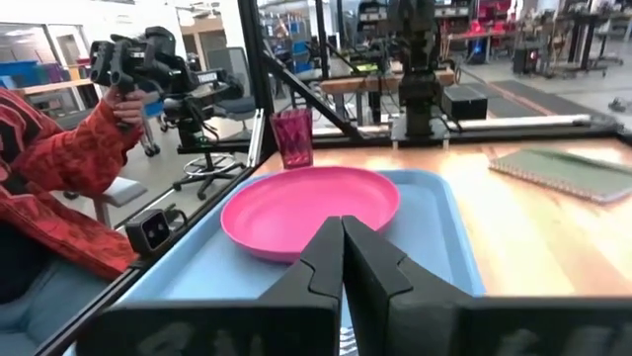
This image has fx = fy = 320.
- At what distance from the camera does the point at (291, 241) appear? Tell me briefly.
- Somewhere near 419 mm.
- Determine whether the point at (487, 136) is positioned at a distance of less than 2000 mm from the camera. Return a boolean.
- True
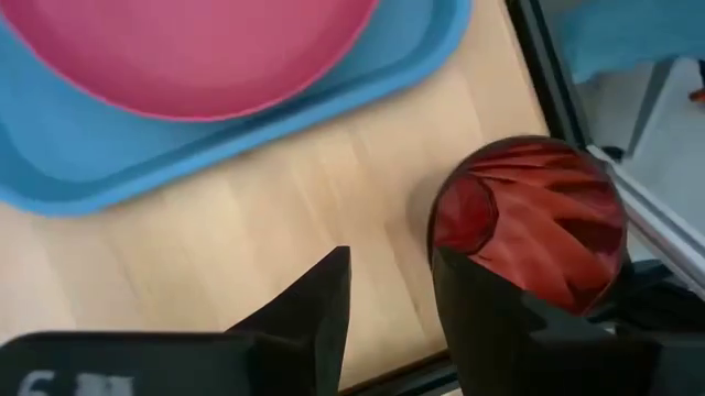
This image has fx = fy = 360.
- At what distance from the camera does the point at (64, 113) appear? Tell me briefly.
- Somewhere near 258 mm.
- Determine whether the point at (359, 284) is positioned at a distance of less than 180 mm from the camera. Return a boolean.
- False
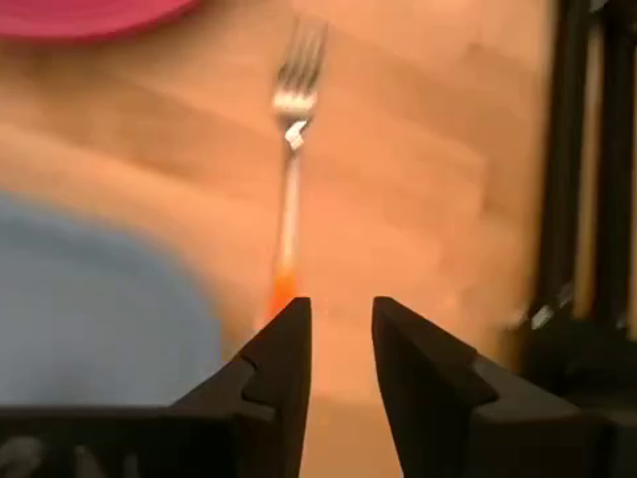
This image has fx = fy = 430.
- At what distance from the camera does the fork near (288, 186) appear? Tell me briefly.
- Somewhere near 261 mm.
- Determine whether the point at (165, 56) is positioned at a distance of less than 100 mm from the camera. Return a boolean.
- False
